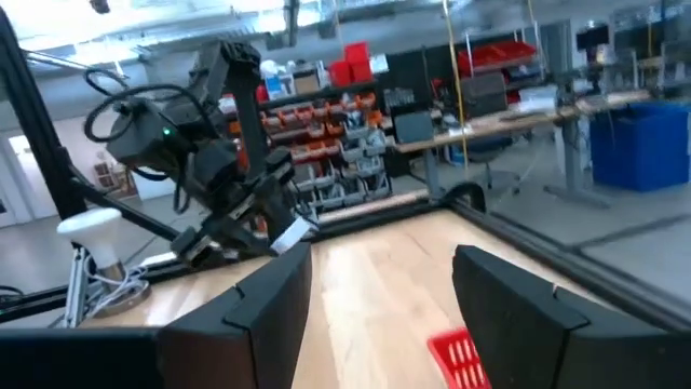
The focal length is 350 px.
Q: how far are the fingertips from the red basket located at x=451, y=346?
approx. 23.2 cm
